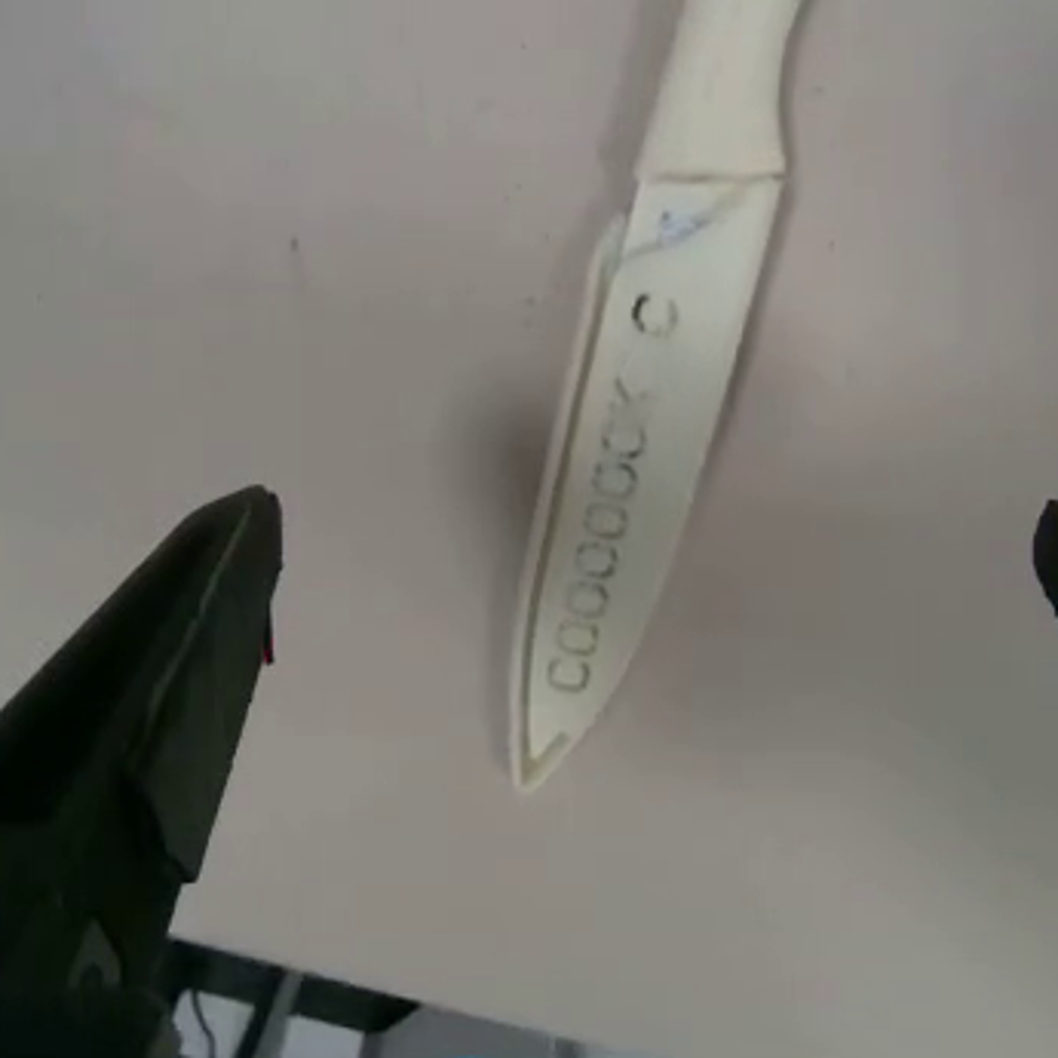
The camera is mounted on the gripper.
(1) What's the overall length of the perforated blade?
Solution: 4.0 inches
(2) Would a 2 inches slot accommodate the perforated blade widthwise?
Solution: yes
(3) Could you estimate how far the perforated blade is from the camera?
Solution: 6.7 inches
